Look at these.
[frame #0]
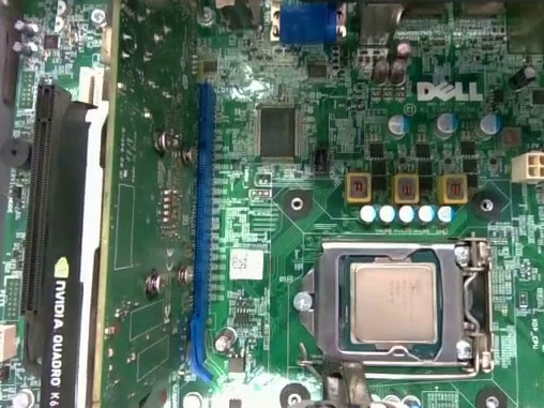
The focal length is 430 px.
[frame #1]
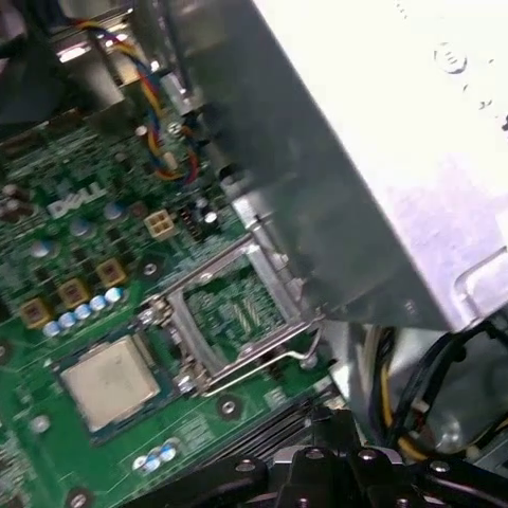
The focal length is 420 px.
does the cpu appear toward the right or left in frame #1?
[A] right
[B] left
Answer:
B
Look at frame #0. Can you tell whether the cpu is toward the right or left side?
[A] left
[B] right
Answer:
B
